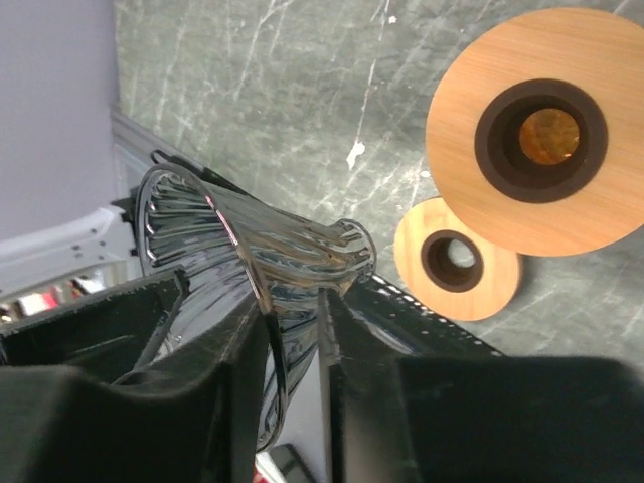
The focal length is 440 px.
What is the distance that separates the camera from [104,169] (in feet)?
2.719

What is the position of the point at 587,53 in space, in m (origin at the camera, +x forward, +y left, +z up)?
(0.193, -0.117, 0.083)

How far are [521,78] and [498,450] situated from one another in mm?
222

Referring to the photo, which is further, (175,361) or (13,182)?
(13,182)

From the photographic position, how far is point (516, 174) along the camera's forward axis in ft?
0.770

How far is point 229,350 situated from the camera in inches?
3.38

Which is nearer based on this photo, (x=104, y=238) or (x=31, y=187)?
(x=104, y=238)

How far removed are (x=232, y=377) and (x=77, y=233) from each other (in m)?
0.506

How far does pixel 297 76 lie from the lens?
1.593 feet

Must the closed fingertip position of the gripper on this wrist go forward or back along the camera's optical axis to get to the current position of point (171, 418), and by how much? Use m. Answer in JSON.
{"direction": "back", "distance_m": 0.101}

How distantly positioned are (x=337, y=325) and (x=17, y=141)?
0.788 meters

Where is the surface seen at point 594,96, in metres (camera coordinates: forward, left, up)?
(0.196, -0.122, 0.065)

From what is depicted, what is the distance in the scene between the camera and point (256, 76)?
0.526 metres

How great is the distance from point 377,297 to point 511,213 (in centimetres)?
28.8

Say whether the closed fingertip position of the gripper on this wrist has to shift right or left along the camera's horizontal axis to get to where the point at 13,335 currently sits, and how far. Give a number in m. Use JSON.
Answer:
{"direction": "left", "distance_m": 0.123}

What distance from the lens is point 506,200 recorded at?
0.778 feet

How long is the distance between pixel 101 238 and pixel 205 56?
0.272m

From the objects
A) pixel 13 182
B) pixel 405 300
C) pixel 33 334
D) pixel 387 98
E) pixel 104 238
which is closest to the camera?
pixel 33 334

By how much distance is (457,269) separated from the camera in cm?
42.0

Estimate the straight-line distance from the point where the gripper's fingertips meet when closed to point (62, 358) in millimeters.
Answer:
122

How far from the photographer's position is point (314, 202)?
1.743 feet

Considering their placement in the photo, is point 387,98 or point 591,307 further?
point 387,98

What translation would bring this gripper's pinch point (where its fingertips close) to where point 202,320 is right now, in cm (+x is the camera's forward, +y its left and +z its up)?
(4.6, 4.4, -1.7)

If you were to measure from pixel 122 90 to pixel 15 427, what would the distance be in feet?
2.734

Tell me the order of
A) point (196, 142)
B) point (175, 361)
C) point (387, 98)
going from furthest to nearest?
point (196, 142), point (387, 98), point (175, 361)

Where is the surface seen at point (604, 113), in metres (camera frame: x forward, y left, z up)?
(0.196, -0.126, 0.057)

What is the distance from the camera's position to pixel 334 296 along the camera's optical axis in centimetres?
12.7
